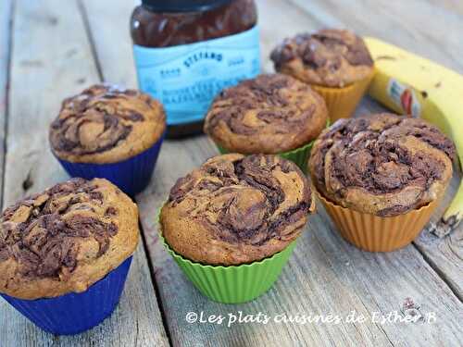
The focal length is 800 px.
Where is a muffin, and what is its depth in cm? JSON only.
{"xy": [235, 222], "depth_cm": 39.7}
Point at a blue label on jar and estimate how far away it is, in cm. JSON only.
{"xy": [196, 72], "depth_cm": 52.7}
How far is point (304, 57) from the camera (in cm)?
52.9
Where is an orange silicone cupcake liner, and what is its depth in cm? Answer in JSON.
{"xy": [378, 226], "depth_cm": 42.4}
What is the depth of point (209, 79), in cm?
53.5
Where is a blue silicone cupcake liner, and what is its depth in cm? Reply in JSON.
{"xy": [120, 170], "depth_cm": 48.4}
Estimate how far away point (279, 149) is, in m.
0.468
